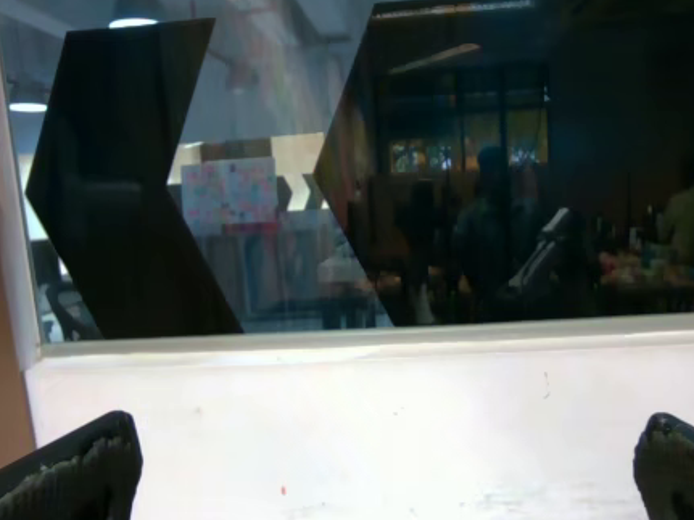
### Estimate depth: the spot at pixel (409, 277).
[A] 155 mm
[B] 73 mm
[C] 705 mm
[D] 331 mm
[C]

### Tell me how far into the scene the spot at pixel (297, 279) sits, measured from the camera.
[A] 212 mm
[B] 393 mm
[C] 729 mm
[C]

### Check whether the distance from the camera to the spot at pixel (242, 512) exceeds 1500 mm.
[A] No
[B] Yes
[A]

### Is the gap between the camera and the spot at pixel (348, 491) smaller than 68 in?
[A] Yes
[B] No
[A]

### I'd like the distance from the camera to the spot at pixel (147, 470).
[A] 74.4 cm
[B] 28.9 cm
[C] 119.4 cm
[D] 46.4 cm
[A]

